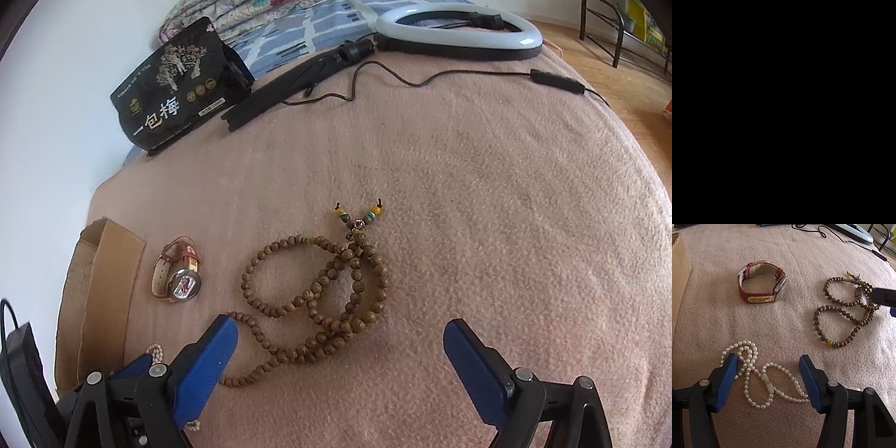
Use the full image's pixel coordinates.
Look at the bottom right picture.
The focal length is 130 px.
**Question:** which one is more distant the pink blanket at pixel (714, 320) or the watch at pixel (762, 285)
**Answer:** the watch

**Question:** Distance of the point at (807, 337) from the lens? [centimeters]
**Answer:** 14.2 centimeters

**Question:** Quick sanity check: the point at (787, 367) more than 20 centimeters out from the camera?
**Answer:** nope

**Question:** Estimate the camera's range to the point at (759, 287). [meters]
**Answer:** 0.154 meters

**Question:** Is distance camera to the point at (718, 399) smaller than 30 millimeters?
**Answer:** nope

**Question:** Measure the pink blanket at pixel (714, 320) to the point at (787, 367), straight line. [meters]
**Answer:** 0.088 meters

